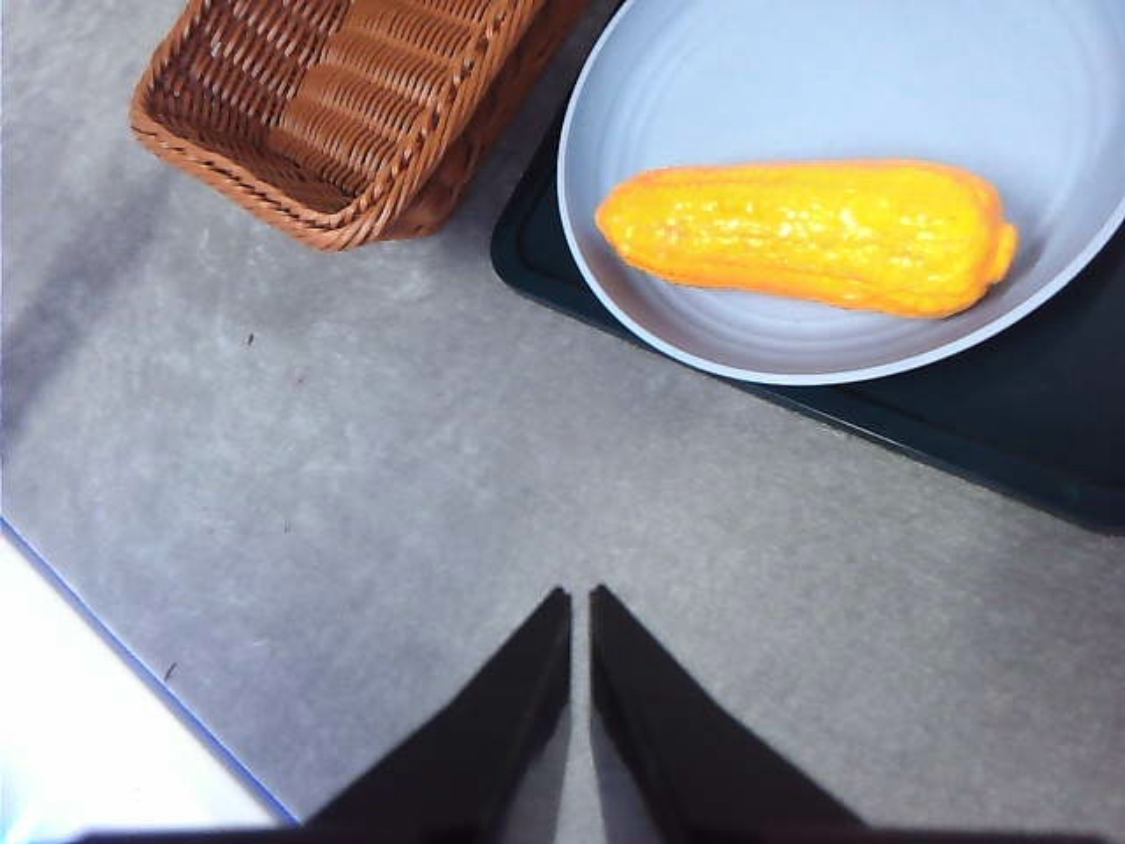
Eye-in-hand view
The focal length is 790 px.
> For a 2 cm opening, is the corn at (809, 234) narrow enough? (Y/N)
N
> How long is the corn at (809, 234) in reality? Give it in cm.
Roughly 13.1 cm
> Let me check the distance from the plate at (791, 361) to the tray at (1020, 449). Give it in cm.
Roughly 7.2 cm
